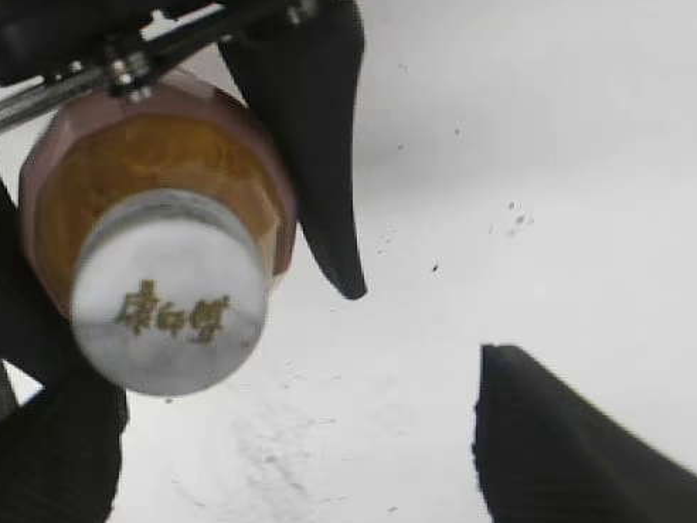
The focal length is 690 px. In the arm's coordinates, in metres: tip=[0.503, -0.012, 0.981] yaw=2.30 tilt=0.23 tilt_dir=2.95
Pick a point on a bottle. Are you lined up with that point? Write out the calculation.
Bottle: at (157, 200)
Going straight down, the gripper lands at: (210, 182)
Offset right in the image ≈ -0.023 m
Offset up in the image ≈ 0.036 m (measured parallel to the ground, though from here the point appears below the landing spot)
Image right, in the arm's axes = (cos(yaw), sin(yaw)) = (cos(2.30), sin(2.30)) = (-0.666, 0.746)
Image up, in the arm's axes = (-sin(yaw), cos(yaw)) = (-0.746, -0.666)
Move = offset right × image right + offset up × image up = -0.023 × (-0.666, 0.746) + 0.036 × (-0.746, -0.666) = (-0.012, -0.041) m
Target = tip + move = (0.503, -0.012) + (-0.012, -0.041) = (0.491, -0.053) m
Distance to move = √((-0.012)² + (-0.041)²) = 0.043 m
Lined up (within 0.02 m)? 0.043 ≥ 0.02, so no
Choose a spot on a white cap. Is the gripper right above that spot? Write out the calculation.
White cap: at (170, 292)
Going straight down, the gripper lands at: (210, 182)
Offset right in the image ≈ -0.022 m
Offset up in the image ≈ 0.024 m (measured parallel to the ground, though from here the point appears below the landing spot)
Image right, in the arm's axes = (cos(yaw), sin(yaw)) = (cos(2.30), sin(2.30)) = (-0.666, 0.746)
Image up, in the arm's axes = (-sin(yaw), cos(yaw)) = (-0.746, -0.666)
Move = offset right × image right + offset up × image up = -0.022 × (-0.666, 0.746) + 0.024 × (-0.746, -0.666) = (-0.003, -0.032) m
Target = tip + move = (0.503, -0.012) + (-0.003, -0.032) = (0.500, -0.044) m
Distance to move = √((-0.003)² + (-0.032)²) = 0.032 m
Lined up (within 0.02 m)? 0.032 ≥ 0.02, so no
